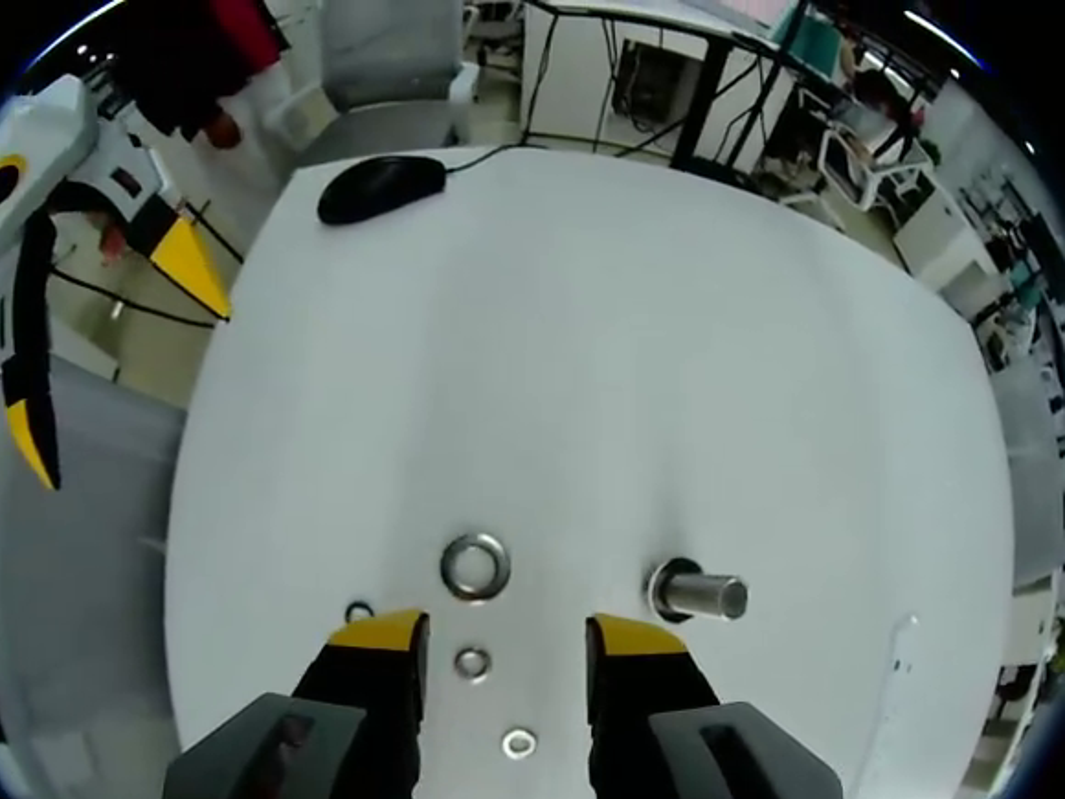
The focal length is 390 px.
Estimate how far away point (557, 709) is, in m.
0.172
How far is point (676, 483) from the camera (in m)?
0.205
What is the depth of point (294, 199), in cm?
28.5
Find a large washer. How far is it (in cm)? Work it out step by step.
Pixel: (478, 564)
Endpoints: (439, 567), (509, 567)
Size in pixels = 509 - 439 = 70 px
Real size: about 3.6 cm
Distance from the camera = focal length * real size / size in pixels = 390 * 3.6 / 70 = 20.1 cm
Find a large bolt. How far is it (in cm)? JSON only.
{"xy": [695, 596], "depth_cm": 14.4}
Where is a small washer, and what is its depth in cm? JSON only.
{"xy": [472, 662], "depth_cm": 18.1}
